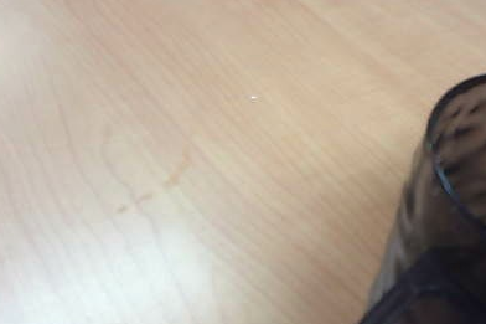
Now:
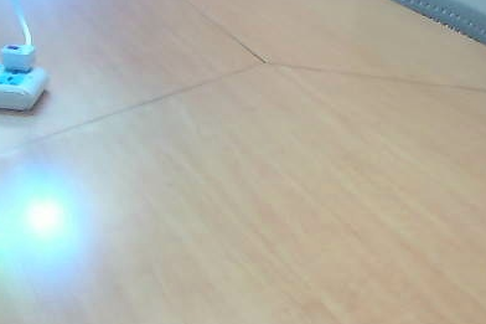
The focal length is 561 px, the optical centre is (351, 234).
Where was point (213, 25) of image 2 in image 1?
out of view
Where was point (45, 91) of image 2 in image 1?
out of view
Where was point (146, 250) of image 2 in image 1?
out of view
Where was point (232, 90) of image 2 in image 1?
out of view
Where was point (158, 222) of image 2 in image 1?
out of view
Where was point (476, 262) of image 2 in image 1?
out of view
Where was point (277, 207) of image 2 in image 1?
out of view
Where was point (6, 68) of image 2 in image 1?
out of view
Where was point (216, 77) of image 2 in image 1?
out of view
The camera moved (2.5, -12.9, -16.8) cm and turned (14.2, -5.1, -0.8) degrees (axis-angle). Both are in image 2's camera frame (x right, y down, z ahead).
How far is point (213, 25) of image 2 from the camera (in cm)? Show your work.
Match in image 1: out of view, so can't triangulate
Depth by eye: about 132.6 cm
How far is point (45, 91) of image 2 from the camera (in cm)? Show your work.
Match in image 1: out of view, so can't triangulate
Depth by eye: about 88.2 cm
